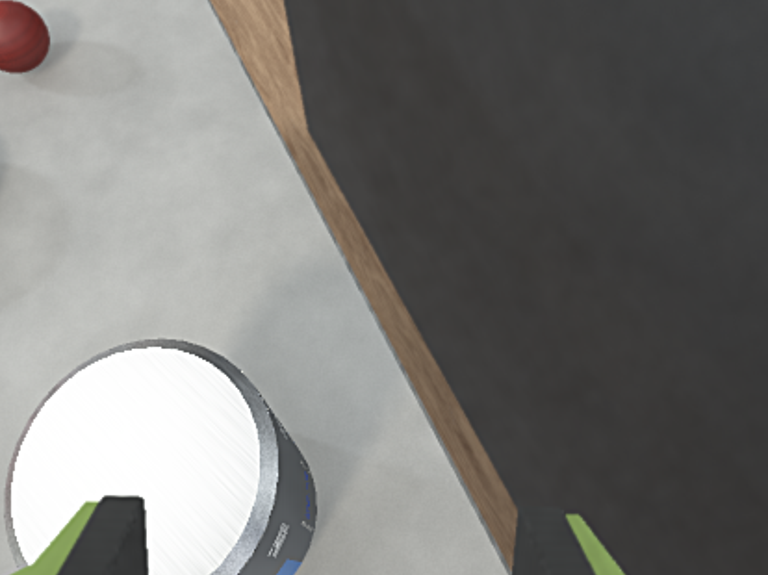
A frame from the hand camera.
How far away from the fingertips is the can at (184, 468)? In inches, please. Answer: It's 3.1 in.
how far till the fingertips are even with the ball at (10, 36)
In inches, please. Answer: Close to 11.1 in.
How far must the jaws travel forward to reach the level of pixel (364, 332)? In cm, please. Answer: About 19.2 cm.
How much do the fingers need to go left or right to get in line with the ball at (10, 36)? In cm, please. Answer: Best guess: 17.7 cm left.
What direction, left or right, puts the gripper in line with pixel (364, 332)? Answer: Right!
